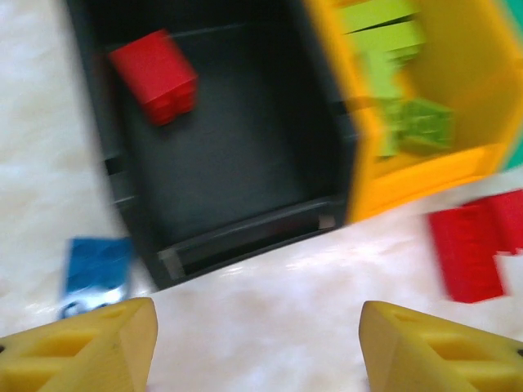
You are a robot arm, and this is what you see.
From the tips of the fingers, how far forward along the approach axis is the black bin located at (229,163)? Reply in plain English. -> That'd be 5.5 inches.
Would you say the black bin located at (229,163) is left or right of the gripper? Reply in plain English. -> Pretty sure it's left.
